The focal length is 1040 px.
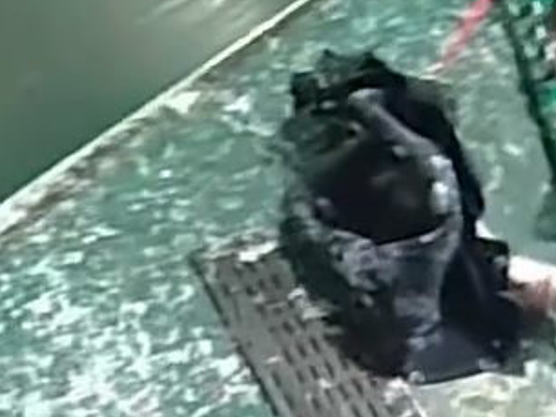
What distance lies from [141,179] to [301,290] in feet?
0.366

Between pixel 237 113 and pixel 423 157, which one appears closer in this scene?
pixel 423 157

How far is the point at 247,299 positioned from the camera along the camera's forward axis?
492 millimetres

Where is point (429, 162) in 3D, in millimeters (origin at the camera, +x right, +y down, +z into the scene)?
(67, -20, 469)

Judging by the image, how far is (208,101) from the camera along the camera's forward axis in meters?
0.586

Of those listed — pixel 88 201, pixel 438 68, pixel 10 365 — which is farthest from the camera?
pixel 438 68

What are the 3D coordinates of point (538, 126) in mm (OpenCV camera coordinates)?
(140, -44, 577)

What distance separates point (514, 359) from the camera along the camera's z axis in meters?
0.476

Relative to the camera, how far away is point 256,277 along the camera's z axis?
19.71 inches

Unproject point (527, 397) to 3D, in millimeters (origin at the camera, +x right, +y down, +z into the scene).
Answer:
(109, 83, 464)

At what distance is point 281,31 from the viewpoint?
62.7cm

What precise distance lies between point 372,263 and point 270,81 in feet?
0.561

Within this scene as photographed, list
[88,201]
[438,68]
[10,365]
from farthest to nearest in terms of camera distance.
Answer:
1. [438,68]
2. [88,201]
3. [10,365]

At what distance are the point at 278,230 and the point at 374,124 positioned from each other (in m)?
0.072

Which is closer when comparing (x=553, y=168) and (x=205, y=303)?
(x=205, y=303)

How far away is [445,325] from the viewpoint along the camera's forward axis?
0.474 meters

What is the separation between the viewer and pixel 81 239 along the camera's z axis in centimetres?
51.5

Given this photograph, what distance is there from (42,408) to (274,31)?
0.923 ft

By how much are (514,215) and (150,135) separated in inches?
7.73

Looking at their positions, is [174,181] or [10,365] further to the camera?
[174,181]

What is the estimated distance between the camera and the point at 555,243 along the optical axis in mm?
522

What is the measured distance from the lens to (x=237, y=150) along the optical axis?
561mm

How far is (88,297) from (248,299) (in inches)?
3.03
